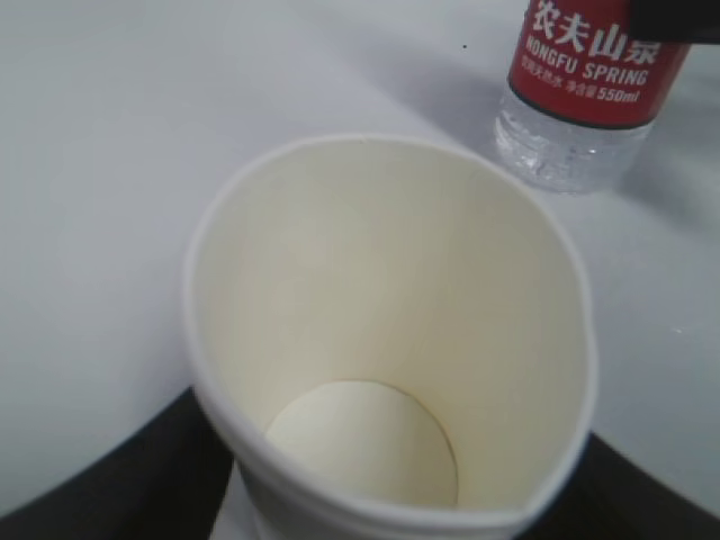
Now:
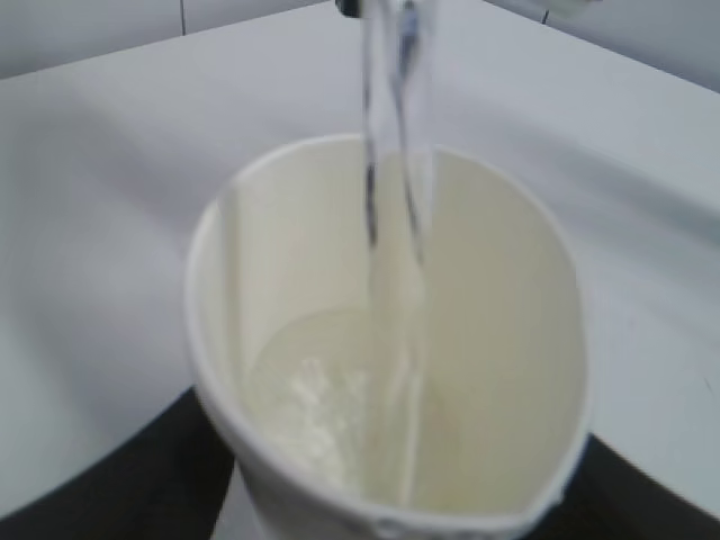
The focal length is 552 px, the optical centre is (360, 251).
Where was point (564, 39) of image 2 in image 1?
out of view
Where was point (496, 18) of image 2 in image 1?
out of view
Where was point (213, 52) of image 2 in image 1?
out of view
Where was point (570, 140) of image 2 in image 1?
out of view
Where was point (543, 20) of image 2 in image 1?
out of view
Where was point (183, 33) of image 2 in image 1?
out of view
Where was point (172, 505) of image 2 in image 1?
on the gripper
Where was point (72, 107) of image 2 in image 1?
out of view
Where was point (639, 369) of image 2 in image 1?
out of view
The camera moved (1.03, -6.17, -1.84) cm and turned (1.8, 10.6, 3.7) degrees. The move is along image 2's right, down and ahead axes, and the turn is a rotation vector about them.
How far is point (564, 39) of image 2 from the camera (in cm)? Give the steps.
Match in image 1: out of view, so can't triangulate
Estimated depth ~ 64.8 cm
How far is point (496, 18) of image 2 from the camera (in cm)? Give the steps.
Match in image 1: out of view, so can't triangulate
Estimated depth ~ 67.2 cm
